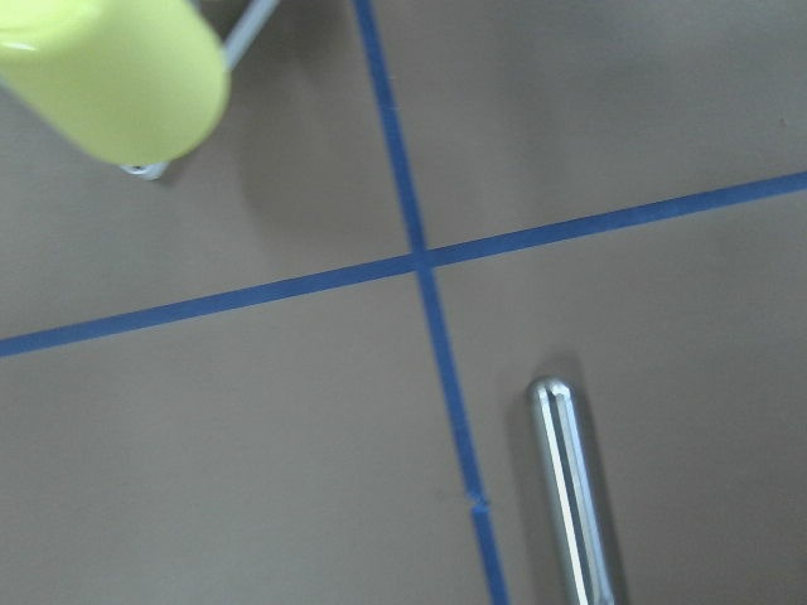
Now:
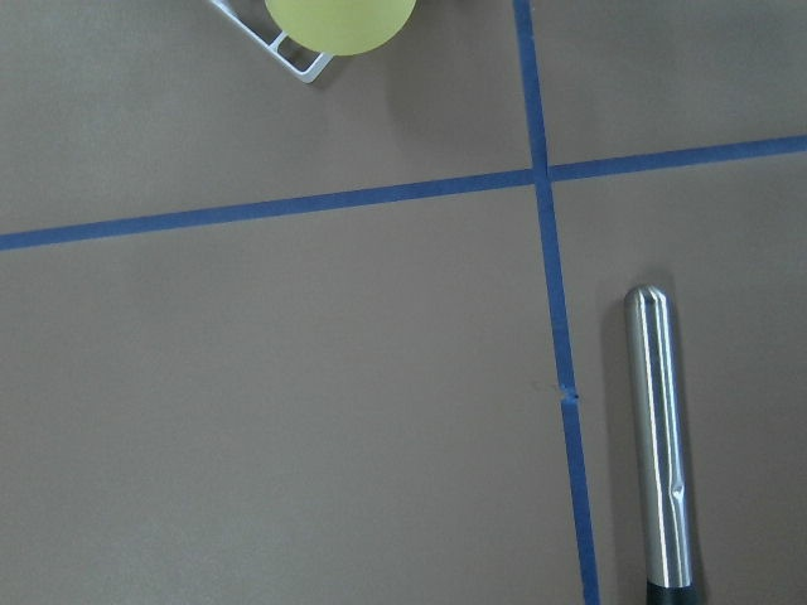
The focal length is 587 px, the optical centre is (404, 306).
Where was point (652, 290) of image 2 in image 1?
[554, 383]
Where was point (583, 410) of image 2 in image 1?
[496, 517]
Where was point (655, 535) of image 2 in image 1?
out of view
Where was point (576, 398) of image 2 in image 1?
[487, 505]
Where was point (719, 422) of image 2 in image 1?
[646, 519]
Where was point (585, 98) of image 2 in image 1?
[462, 171]
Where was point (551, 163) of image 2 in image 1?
[431, 246]
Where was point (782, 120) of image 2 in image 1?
[681, 175]
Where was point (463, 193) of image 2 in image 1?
[337, 288]
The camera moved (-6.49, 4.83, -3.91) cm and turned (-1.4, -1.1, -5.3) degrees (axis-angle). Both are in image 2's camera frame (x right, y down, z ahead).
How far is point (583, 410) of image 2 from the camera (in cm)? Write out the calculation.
In image 1: (496, 517)
Lens distortion: small
Corrected for the turn = (496, 517) rotated by (1.4, 1.1, 5.3) degrees = (488, 510)
Parallax in y = 510 - 410 = 100 px
Pixels from centre = 510 - 306 = 204 px
Depth = (focal length * move down - pixels from centre * move ahead) / parallax = (587 * 4.83 - 204 * (-3.91)) / 100 = (2835.21 - (-797.64)) / 100 = 3632.85 / 100 = 36.3 cm
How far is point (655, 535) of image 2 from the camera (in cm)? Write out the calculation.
In image 1: out of view, so can't triangulate
Estimated depth ~ 35.2 cm
